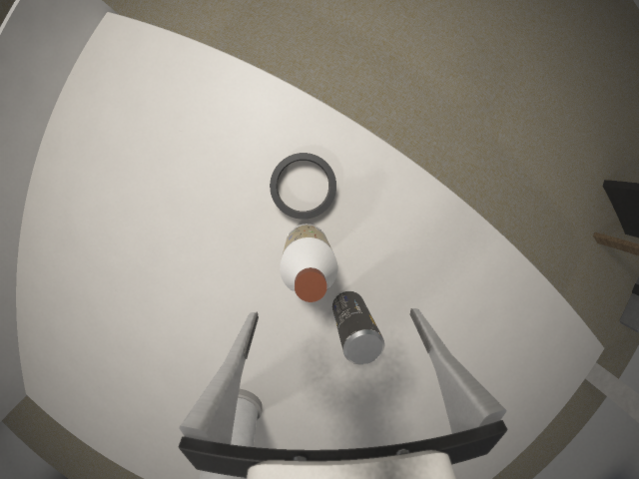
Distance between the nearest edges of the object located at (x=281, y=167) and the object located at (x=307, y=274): 0.010 metres
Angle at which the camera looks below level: 78°
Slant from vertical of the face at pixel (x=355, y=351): 90°
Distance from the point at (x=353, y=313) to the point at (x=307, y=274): 0.146 metres
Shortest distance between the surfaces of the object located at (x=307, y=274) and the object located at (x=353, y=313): 0.065 metres
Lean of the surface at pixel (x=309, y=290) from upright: 90°
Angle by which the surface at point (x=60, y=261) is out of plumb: 90°
